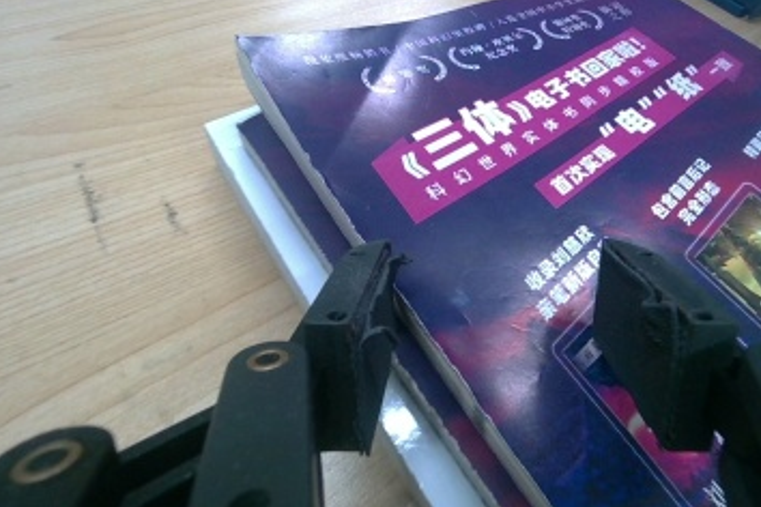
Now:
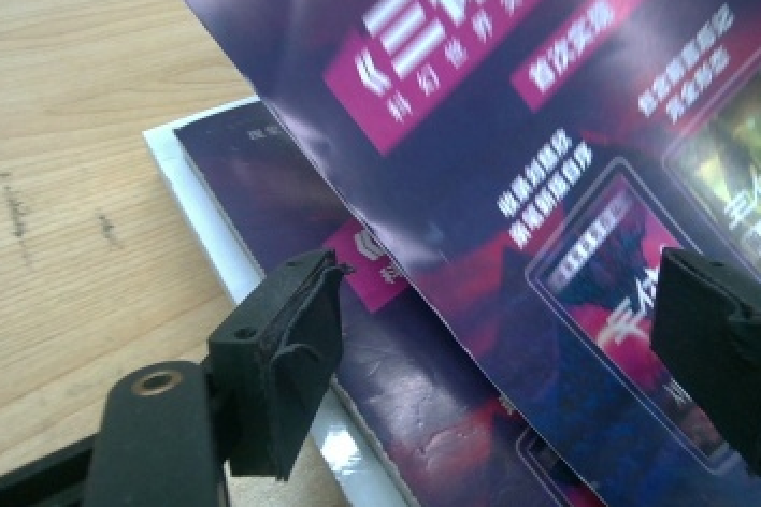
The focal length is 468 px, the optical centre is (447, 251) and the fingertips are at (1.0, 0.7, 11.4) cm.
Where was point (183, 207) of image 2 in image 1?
[245, 196]
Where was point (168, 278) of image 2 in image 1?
[228, 262]
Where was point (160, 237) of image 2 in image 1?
[219, 224]
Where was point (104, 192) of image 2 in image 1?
[167, 181]
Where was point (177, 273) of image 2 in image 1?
[236, 258]
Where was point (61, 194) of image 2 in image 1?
[129, 183]
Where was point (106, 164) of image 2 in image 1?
[167, 155]
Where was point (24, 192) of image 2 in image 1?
[96, 181]
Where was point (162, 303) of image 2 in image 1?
[224, 286]
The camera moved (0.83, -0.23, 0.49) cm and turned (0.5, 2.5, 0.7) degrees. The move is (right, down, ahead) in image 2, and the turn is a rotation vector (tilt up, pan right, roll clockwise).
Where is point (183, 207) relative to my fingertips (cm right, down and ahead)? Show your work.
In image 1: (245, 196)
Lens distortion: small
Corrected for the turn = (245, 196) rotated by (-0.5, -2.5, -0.7) degrees = (220, 202)
Disparity in x = 220 - 183 = 37 px
Pixels from centre = 220 - 447 = -227 px
Depth = (focal length * move right - pixels from centre * move ahead) / disparity = (468 * 0.83 - (-227) * 0.49) / 37 = (388.44 - (-111.23)) / 37 = 499.67 / 37 = 13.5 cm
Right of the camera = (x - centre x) * depth / focal length = (183 - 447) * 13.5 / 468 = -7.6 cm
Down from the camera = (y - centre y) * depth / focal length = (207 - 251) * 13.5 / 468 = -1.3 cm
Offset = (right, down, depth) - fingertips = (-7.6, -1.3, 13.5) - (1.0, 0.7, 11.4) = (-8.6, -2.0, 2.1) cm
Between the fingers? no
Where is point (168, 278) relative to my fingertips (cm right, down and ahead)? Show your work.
In image 1: (228, 262)
Lens distortion: small
Corrected for the turn = (228, 262) rotated by (-0.5, -2.5, -0.7) degrees = (203, 269)
Disparity in x = 203 - 168 = 35 px
Pixels from centre = 203 - 447 = -244 px
Depth = (focal length * move right - pixels from centre * move ahead) / disparity = (468 * 0.83 - (-244) * 0.49) / 35 = (388.44 - (-119.56)) / 35 = 508 / 35 = 14.5 cm
Right of the camera = (x - centre x) * depth / focal length = (168 - 447) * 14.5 / 468 = -8.6 cm
Down from the camera = (y - centre y) * depth / focal length = (278 - 251) * 14.5 / 468 = 0.8 cm
Offset = (right, down, depth) - fingertips = (-8.6, 0.8, 14.5) - (1.0, 0.7, 11.4) = (-9.6, 0.1, 3.1) cm
Between the fingers? no
